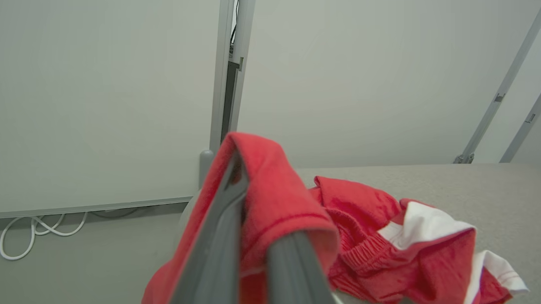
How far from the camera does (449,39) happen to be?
787 millimetres

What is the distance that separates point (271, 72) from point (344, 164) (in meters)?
0.461

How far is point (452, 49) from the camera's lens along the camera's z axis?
2.666 feet

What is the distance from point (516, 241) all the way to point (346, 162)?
0.574 metres

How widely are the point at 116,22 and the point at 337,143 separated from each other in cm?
70.1

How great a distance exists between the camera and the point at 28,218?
2.075 feet

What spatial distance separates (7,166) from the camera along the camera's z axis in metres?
0.496

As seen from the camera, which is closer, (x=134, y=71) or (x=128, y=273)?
(x=134, y=71)

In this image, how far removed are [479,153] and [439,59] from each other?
2.036 feet

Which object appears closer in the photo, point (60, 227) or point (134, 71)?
point (134, 71)

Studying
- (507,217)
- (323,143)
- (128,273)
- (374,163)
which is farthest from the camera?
(374,163)

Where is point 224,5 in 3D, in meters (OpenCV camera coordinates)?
(-0.102, -0.322, 0.507)

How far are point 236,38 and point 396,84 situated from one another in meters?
0.550

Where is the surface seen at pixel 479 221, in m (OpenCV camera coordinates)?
(0.307, 0.102, 0.365)

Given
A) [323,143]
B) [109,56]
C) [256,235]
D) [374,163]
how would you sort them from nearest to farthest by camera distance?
1. [256,235]
2. [109,56]
3. [323,143]
4. [374,163]

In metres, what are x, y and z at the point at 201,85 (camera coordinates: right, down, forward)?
(-0.169, -0.162, 0.573)

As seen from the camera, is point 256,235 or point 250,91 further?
point 250,91

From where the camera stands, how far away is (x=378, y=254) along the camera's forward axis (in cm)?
20.3

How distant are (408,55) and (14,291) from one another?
3.921ft

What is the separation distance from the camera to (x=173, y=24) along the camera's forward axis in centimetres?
48.8

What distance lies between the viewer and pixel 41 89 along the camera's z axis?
1.484ft

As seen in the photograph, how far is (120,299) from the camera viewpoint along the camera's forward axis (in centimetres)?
51.6

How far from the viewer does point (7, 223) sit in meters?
0.600
